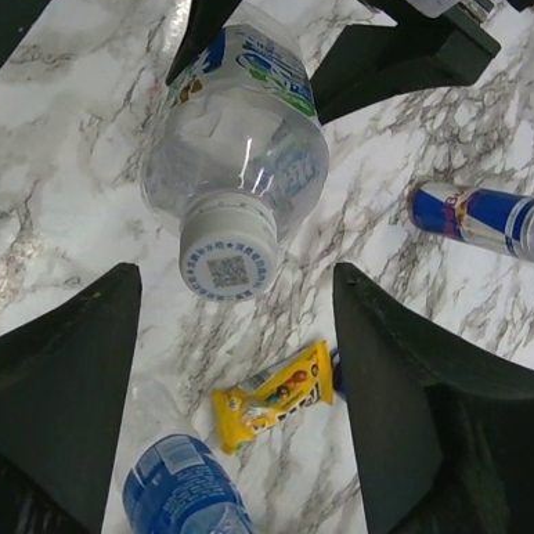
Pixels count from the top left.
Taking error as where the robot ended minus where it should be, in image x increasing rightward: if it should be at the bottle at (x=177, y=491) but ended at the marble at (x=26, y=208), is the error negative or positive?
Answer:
negative
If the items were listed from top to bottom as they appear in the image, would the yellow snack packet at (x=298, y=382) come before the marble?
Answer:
no
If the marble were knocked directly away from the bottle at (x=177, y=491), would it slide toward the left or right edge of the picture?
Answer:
left
